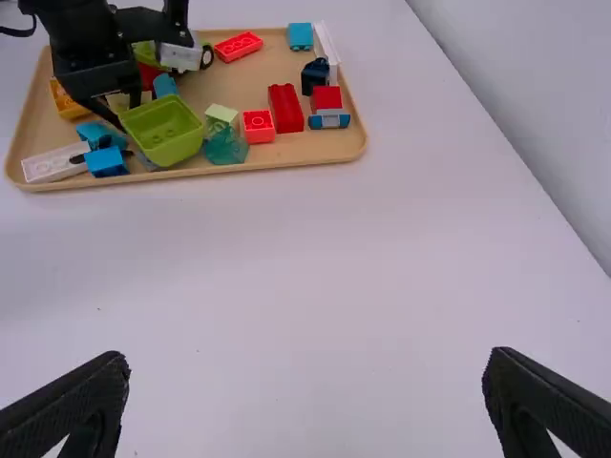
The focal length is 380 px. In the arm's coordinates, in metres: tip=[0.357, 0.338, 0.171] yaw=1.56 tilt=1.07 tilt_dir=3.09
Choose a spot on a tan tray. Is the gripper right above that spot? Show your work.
Tan tray: at (339, 152)
Where the gripper would land: (287, 451)
Error right in the image ~ 0.050 m
Error up in the image ~ 0.297 m
Image right, in the arm's axes = (cos(yaw), sin(yaw)) = (cos(1.56), sin(1.56)) = (0.011, 1.000)
Image up, in the arm's axes = (-sin(yaw), cos(yaw)) = (-1.000, 0.011)
Move = error right * image right + error up * image up = 0.050 * (0.011, 1.000) + 0.297 * (-1.000, 0.011) = (-0.296, 0.053) m
Target = tip + move = (0.357, 0.338) + (-0.296, 0.053) = (0.061, 0.391) m
Length of the move = sqrt((-0.296)**2 + 0.053**2) = 0.301 m
Lined up (within 0.02 m)? 0.301 >= 0.02, so no
